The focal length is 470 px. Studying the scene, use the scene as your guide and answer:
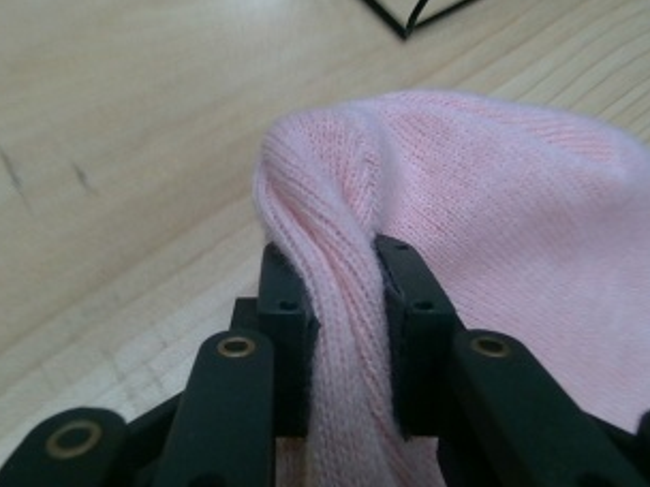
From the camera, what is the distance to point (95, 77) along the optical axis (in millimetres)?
182

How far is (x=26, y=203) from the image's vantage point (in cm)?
15.8

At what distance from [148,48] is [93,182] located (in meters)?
0.067

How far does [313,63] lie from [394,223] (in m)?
0.094

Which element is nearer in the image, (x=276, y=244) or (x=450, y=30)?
(x=276, y=244)

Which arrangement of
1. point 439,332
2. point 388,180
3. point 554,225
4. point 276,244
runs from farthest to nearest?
1. point 554,225
2. point 388,180
3. point 276,244
4. point 439,332

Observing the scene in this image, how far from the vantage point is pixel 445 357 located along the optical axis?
8.0 cm

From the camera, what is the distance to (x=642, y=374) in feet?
0.475

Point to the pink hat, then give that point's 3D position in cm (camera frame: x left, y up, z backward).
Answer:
(349,280), at (-0.5, -0.7, -9.2)

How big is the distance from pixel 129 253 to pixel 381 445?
0.361 feet

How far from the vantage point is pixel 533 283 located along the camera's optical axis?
0.511 ft

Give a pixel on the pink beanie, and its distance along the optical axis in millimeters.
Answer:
(522, 236), 156 millimeters

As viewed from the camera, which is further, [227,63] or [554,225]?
[227,63]

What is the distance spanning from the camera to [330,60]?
7.76 inches

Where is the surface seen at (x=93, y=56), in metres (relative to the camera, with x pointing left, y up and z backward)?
(0.097, 0.078, -0.186)

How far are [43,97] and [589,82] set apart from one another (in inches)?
8.89

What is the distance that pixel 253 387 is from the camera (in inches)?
2.46

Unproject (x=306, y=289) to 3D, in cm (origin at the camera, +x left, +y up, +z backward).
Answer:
(0.4, -0.9, -9.1)

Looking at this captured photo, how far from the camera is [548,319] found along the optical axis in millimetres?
149
